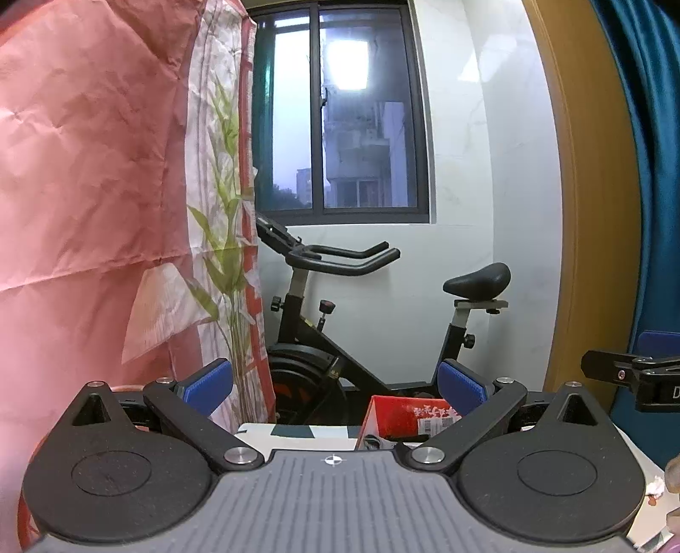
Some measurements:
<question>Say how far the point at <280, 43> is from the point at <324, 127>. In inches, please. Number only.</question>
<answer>24.6</answer>
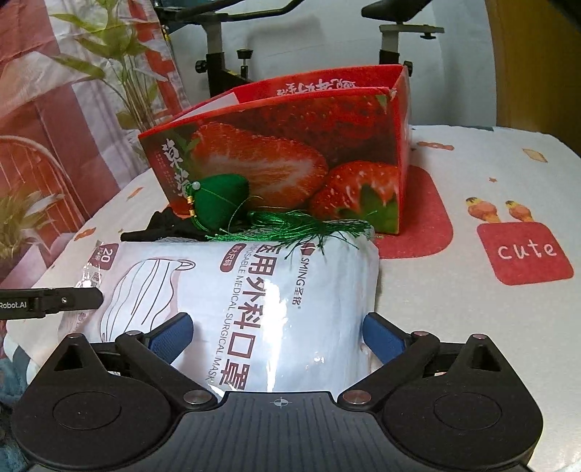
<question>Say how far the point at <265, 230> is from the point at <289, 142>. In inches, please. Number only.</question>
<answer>3.0</answer>
